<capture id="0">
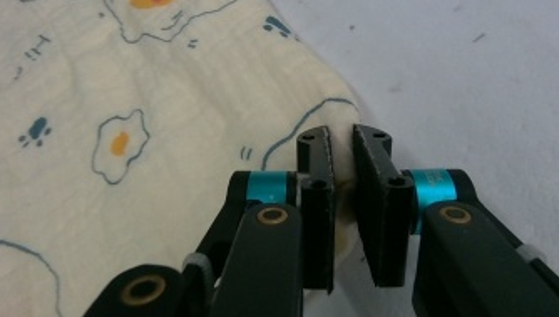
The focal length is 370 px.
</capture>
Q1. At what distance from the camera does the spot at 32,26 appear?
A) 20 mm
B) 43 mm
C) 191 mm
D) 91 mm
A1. C

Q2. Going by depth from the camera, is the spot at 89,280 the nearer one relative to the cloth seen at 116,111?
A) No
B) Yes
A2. B

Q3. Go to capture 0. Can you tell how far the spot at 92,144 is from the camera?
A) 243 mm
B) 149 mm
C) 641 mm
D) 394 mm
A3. B

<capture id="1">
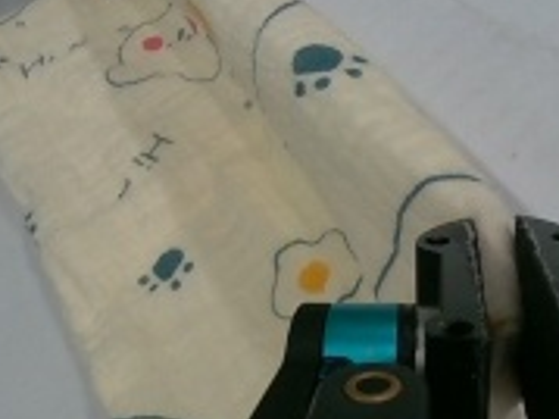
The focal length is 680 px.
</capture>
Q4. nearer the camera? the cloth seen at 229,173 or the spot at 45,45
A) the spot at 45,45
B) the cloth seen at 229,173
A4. B

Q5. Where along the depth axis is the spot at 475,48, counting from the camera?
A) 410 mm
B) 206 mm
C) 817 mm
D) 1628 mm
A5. B

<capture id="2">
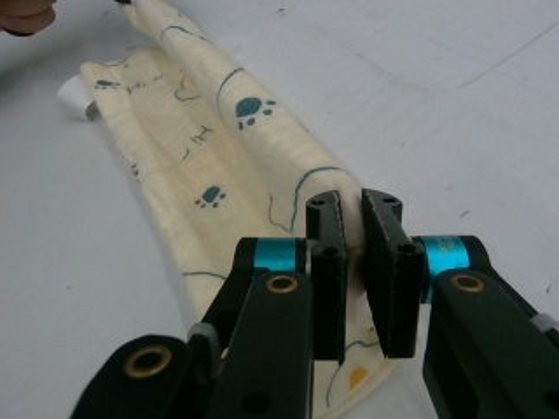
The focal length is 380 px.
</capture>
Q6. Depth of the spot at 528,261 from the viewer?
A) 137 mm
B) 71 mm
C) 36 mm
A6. A

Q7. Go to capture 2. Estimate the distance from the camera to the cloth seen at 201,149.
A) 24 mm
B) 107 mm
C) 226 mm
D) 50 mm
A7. C

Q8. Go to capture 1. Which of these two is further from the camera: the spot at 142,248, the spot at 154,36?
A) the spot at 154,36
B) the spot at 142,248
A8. A

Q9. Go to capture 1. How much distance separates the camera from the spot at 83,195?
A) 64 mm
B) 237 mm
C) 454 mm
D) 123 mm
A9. B

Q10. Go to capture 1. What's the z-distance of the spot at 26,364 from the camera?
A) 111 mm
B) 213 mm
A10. B

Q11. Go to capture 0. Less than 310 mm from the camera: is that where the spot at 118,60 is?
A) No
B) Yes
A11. B

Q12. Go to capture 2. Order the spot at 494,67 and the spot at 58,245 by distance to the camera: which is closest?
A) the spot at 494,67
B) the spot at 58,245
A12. A

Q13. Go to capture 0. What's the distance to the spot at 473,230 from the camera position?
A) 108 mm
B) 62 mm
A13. B

